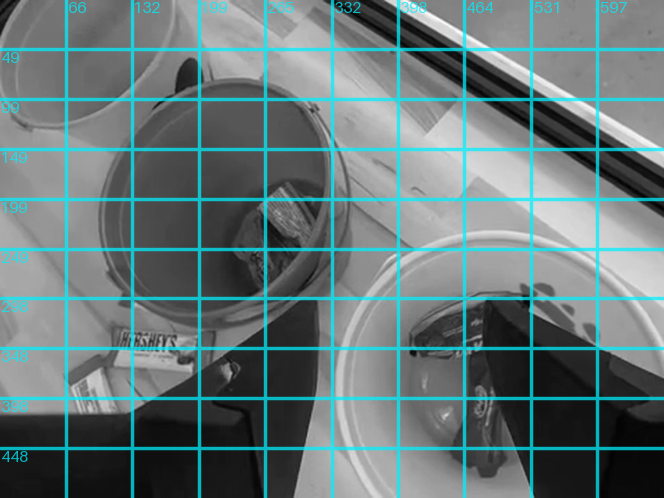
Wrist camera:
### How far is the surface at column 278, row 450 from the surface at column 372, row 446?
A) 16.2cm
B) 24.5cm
A)

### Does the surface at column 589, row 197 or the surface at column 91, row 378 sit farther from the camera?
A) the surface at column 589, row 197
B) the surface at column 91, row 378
B)

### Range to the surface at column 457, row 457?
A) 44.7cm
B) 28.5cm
B)

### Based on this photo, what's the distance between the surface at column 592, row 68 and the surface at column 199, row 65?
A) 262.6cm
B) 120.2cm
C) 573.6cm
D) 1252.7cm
B)

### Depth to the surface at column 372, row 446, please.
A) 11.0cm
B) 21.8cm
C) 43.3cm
B)

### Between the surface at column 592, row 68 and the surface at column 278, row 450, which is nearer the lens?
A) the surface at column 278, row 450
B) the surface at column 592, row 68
A)

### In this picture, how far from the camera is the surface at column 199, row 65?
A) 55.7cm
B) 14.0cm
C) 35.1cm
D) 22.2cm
C)

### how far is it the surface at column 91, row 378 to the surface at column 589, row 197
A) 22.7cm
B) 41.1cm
B)

